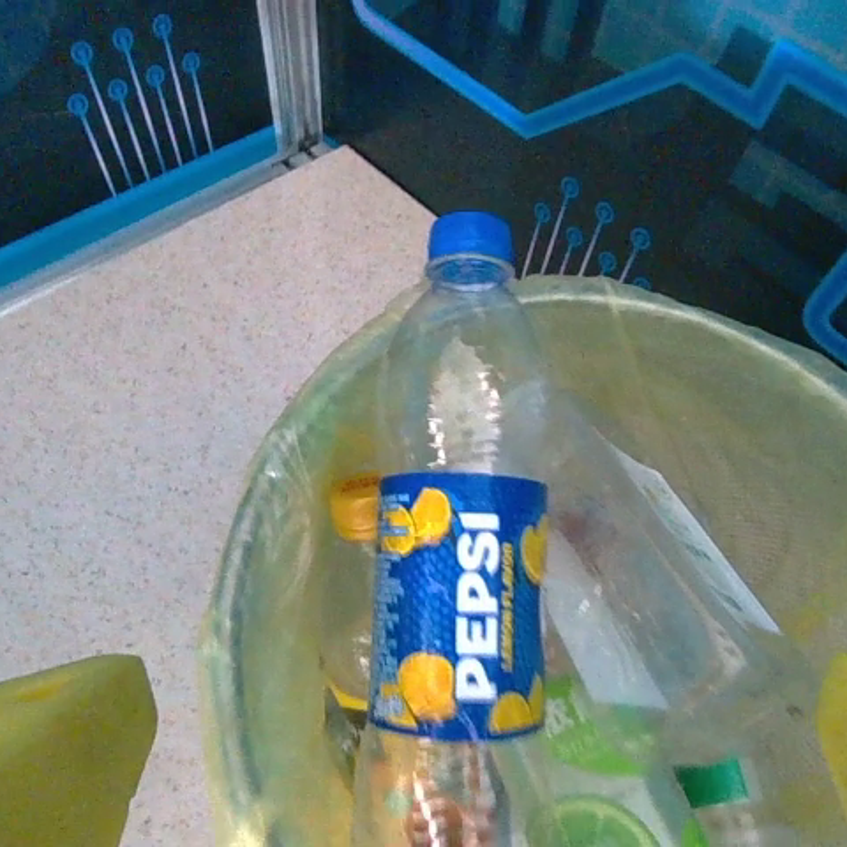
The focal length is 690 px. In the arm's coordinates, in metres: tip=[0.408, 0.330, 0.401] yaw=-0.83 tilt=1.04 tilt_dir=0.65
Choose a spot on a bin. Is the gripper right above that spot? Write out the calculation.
Bin: at (786, 390)
Where the gripper would land: (418, 783)
Offset right in the image ≈ 0.156 m
Offset up in the image ≈ 0.156 m
Image right, in the arm's axes = (cos(yaw), sin(yaw)) = (cos(-0.83), sin(-0.83)) = (0.675, -0.738)
Image up, in the arm's axes = (-sin(yaw), cos(yaw)) = (0.738, 0.675)
Move = offset right × image right + offset up × image up = 0.156 × (0.675, -0.738) + 0.156 × (0.738, 0.675) = (0.220, -0.010) m
Target = tip + move = (0.408, 0.330) + (0.220, -0.010) = (0.628, 0.320) m
Distance to move = √(0.220² + (-0.010)²) = 0.220 m
Lined up (within 0.02 m)? 0.220 ≥ 0.02, so no
